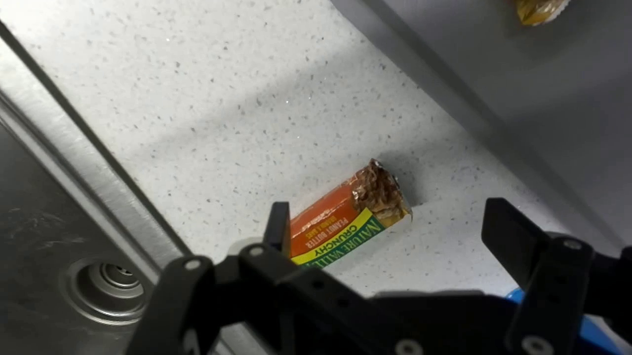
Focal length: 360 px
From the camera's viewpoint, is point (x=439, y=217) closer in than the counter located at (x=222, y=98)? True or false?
False
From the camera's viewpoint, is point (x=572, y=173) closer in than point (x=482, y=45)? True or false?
False
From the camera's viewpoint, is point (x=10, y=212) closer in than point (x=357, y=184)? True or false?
False
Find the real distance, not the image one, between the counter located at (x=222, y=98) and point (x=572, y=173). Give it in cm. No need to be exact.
25 cm
